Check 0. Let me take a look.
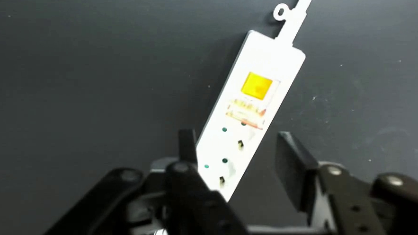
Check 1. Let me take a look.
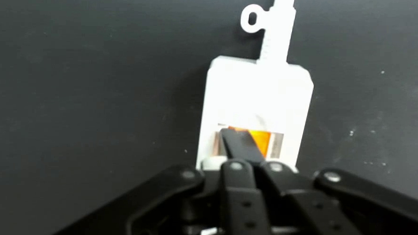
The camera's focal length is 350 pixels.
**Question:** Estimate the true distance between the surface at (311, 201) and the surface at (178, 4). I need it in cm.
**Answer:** 13.8 centimetres

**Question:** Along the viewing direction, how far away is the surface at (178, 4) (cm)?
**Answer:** 19.8 centimetres

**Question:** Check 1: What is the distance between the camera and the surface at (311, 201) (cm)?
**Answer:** 10.3 centimetres

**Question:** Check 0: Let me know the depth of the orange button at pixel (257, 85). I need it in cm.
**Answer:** 30.4 centimetres

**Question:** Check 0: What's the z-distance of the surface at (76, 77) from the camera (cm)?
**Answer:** 35.3 centimetres

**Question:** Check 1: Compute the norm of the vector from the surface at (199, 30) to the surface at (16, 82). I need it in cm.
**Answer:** 13.1 centimetres

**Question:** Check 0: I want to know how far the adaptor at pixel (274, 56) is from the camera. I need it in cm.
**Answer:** 29.5 centimetres

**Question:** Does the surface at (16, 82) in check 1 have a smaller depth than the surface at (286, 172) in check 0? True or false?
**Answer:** false

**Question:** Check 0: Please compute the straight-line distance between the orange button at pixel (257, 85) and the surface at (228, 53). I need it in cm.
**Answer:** 5.1 centimetres

